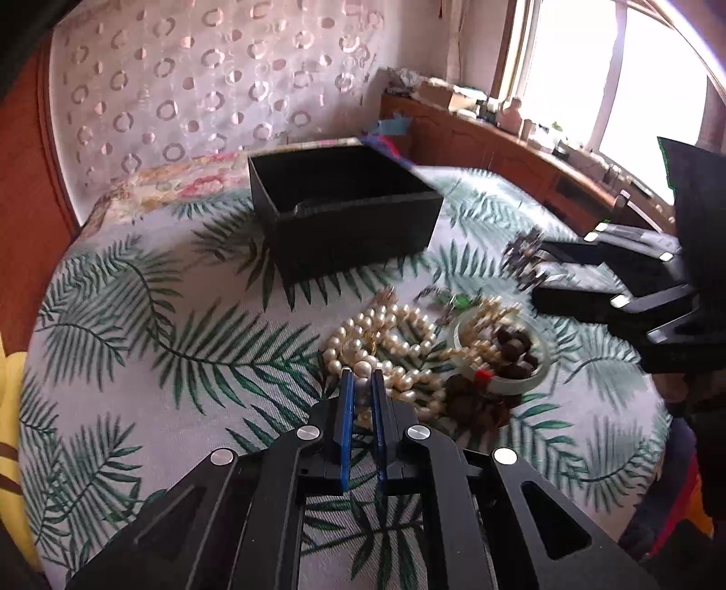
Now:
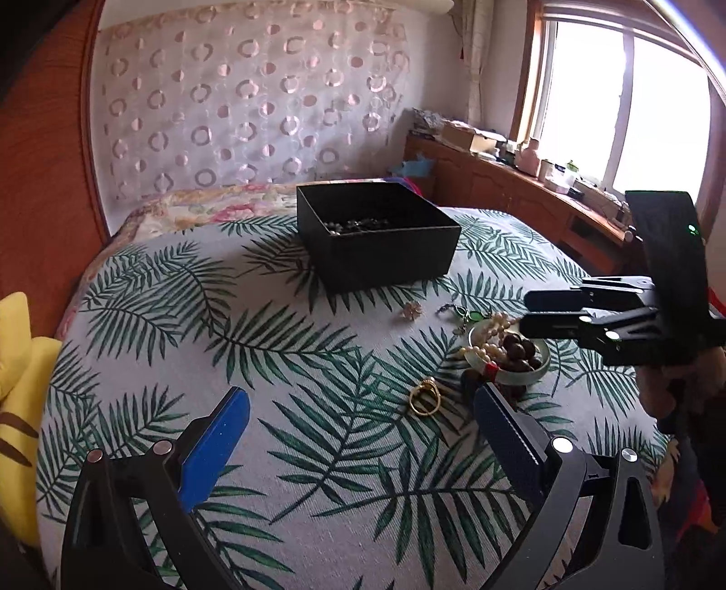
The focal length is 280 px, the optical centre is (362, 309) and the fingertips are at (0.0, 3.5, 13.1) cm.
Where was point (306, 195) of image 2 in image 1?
[258, 168]
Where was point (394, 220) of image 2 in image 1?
[361, 189]
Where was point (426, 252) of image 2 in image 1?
[400, 225]
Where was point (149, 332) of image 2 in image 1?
[97, 350]
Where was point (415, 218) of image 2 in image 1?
[387, 185]
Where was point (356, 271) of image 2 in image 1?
[314, 255]
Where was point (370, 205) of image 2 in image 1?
[334, 174]
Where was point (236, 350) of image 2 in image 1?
[183, 365]
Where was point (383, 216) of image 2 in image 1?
[348, 185]
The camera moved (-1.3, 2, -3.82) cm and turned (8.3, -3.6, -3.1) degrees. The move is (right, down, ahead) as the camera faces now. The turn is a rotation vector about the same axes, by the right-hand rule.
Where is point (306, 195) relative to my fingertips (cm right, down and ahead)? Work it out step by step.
Match in image 1: (258, 168)
Lens distortion: too large to triangulate
Estimated depth: about 28.0 cm
Right of the camera: about -6.0 cm
Down from the camera: about -12.3 cm
From the fingertips = (right, down, depth) - fingertips = (-6.0, -12.3, 28.0) - (0.0, 3.5, 13.1) = (-6.0, -15.8, 14.9) cm
Between the fingers? no
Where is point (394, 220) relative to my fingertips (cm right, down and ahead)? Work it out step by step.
Match in image 1: (361, 189)
Lens distortion: too large to triangulate
Estimated depth: about 32.5 cm
Right of the camera: about 3.8 cm
Down from the camera: about -10.7 cm
From the fingertips = (right, down, depth) - fingertips = (3.8, -10.7, 32.5) - (0.0, 3.5, 13.1) = (3.8, -14.2, 19.4) cm
Between the fingers? no
